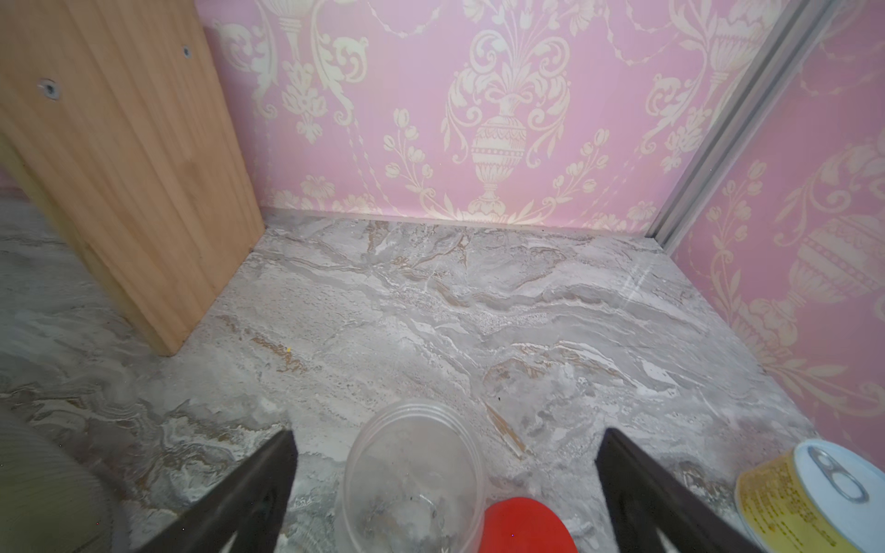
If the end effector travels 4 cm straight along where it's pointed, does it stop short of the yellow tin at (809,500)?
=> Yes.
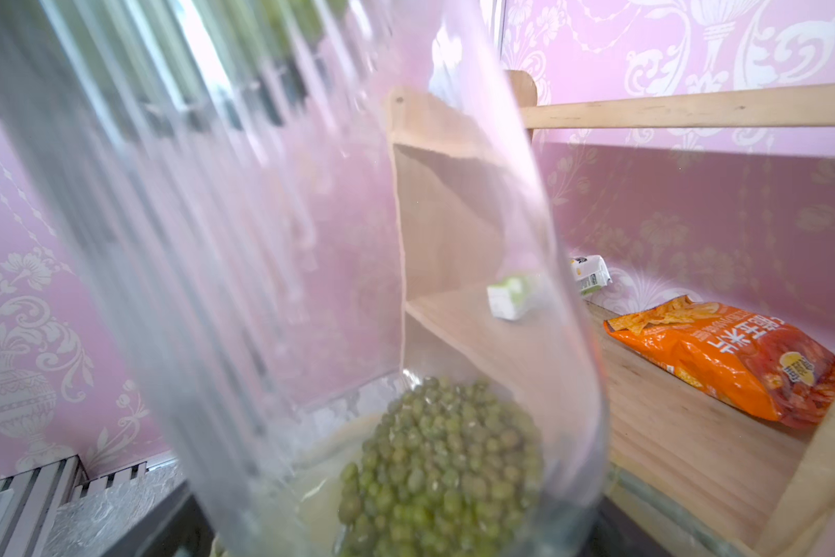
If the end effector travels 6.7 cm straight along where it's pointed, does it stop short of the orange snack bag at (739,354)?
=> Yes.
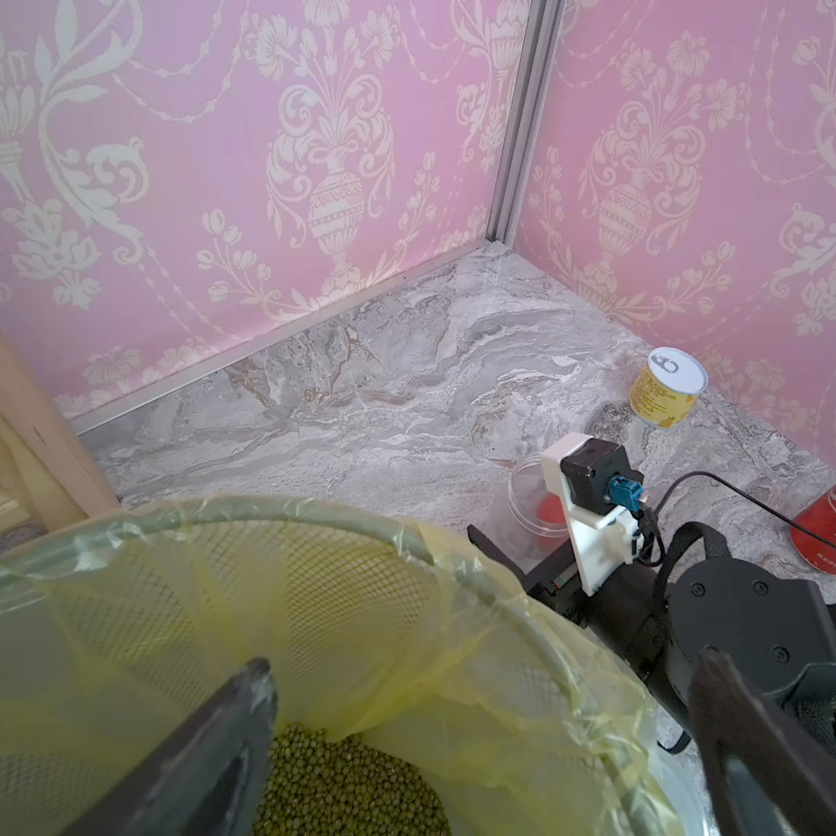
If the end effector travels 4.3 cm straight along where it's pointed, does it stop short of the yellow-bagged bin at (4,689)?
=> No.
